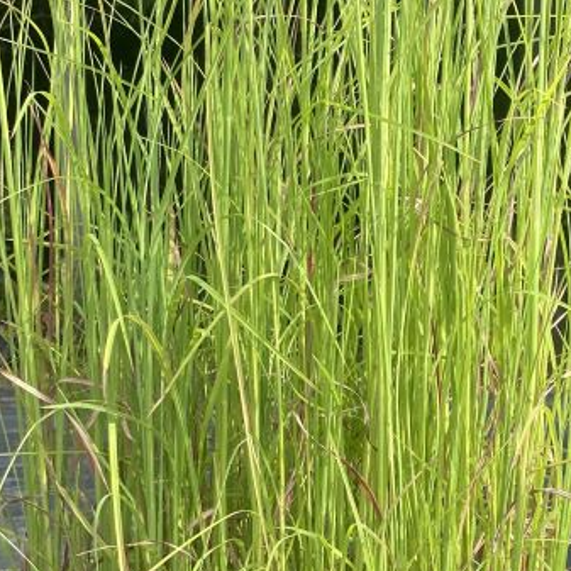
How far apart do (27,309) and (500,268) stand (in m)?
0.34

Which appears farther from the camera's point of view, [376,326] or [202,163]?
[202,163]

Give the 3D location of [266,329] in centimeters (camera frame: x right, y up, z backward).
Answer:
(-1, -3, -99)

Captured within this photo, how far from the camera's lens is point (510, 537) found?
0.97 meters

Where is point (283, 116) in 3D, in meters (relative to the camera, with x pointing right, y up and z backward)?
(0.00, 0.12, -0.98)

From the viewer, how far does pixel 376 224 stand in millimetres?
937

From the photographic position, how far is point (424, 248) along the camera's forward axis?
0.95m

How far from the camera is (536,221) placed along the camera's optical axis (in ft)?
3.28

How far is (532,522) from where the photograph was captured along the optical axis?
1.00m

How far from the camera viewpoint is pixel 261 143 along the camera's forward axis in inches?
37.7

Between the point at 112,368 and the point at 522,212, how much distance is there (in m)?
0.31

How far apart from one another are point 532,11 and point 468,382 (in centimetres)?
30

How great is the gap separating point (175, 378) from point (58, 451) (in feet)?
0.42

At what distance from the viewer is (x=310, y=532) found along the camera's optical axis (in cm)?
91

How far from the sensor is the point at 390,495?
91cm

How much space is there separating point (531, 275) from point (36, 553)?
413 mm

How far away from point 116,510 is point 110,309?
0.55ft

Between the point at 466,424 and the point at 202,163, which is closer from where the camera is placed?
the point at 466,424

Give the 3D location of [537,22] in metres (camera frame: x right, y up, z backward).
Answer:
(0.19, 0.20, -1.08)

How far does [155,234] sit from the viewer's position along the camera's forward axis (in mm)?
1013
